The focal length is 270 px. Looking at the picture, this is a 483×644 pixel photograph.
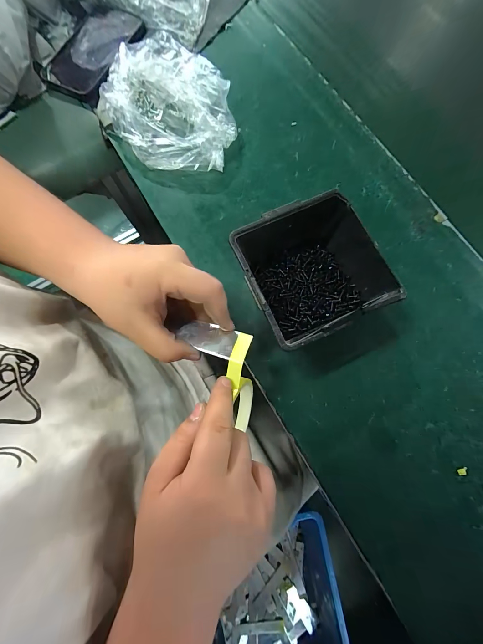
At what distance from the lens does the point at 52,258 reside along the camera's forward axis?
0.21 meters

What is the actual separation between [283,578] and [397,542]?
82.6 cm

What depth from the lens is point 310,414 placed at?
265 millimetres

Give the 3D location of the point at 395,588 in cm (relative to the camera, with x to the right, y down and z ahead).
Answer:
(13.4, 23.2, 23.5)

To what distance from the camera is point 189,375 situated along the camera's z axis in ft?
1.26

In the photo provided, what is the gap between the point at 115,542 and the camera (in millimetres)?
208

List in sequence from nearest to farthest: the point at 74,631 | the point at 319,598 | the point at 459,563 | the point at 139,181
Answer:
the point at 74,631 < the point at 459,563 < the point at 139,181 < the point at 319,598

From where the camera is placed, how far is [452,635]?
0.22m

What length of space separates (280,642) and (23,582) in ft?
3.51

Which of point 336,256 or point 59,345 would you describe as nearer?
point 59,345

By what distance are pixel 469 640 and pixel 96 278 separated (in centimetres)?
41.6

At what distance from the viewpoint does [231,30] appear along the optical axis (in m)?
0.39

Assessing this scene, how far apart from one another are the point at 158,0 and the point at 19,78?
8.28 inches

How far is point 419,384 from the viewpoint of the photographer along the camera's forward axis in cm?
27.2

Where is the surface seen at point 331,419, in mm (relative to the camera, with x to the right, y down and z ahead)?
(88, 95, 264)

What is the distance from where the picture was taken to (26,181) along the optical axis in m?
0.25

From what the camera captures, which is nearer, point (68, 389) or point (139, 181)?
point (68, 389)

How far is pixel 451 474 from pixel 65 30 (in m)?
0.74

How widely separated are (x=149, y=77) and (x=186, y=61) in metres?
0.05

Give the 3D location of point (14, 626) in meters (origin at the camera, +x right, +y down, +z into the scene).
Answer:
(-0.106, 0.142, 0.126)

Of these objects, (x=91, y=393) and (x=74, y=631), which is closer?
(x=74, y=631)

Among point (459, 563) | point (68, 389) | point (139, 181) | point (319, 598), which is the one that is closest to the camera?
point (68, 389)

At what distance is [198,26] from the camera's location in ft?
1.24
